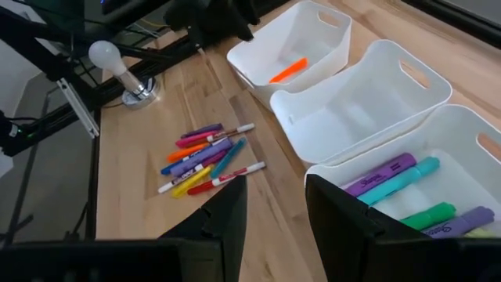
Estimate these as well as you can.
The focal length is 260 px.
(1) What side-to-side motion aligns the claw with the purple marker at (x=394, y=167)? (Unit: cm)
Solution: Right: 16.2 cm
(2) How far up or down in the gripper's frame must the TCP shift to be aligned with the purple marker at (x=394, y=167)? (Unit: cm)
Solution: Down: 8.7 cm
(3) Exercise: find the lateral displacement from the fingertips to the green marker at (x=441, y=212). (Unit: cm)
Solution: Right: 19.3 cm
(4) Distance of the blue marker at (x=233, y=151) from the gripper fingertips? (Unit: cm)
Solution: Around 32.9 cm
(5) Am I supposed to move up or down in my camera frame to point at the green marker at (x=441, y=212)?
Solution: Down
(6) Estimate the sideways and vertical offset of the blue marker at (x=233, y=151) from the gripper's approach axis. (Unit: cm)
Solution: Left: 4.9 cm; down: 11.4 cm
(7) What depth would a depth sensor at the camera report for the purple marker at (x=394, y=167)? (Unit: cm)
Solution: Around 31.8 cm
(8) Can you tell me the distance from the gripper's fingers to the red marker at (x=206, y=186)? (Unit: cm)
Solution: Around 32.2 cm
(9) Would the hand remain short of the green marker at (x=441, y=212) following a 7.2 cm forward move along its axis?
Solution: Yes
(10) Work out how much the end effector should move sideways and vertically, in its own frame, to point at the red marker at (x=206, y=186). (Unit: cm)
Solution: Left: 9.2 cm; down: 15.9 cm
